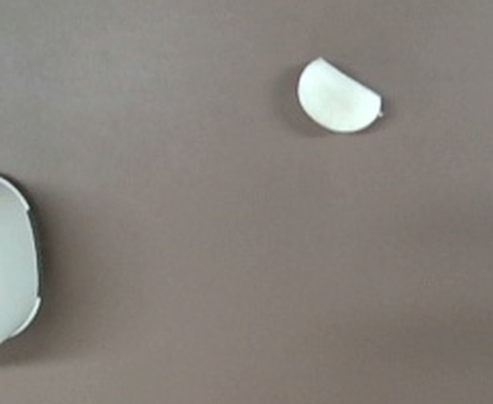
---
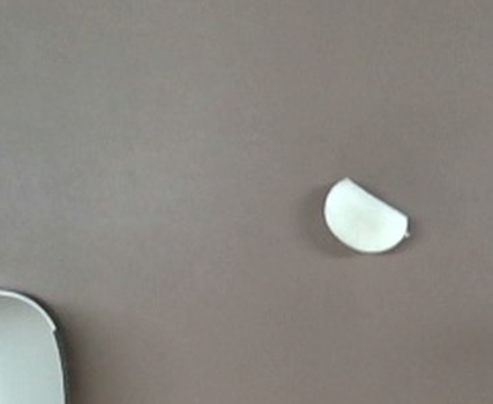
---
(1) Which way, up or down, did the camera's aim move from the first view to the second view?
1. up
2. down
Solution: 1
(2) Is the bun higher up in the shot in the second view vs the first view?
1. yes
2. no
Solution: 2
